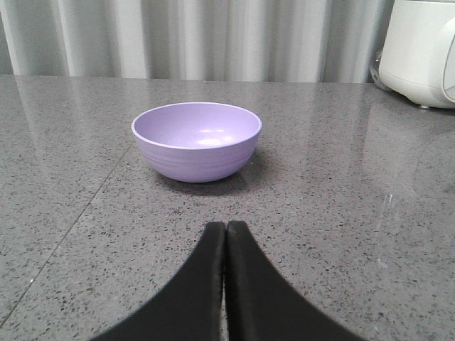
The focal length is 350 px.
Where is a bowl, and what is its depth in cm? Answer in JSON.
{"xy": [197, 140], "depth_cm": 42.6}
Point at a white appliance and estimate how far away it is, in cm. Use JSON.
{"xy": [419, 50], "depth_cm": 55.8}
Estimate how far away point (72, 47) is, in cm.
75.4
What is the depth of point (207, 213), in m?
0.322
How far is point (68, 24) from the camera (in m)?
0.731
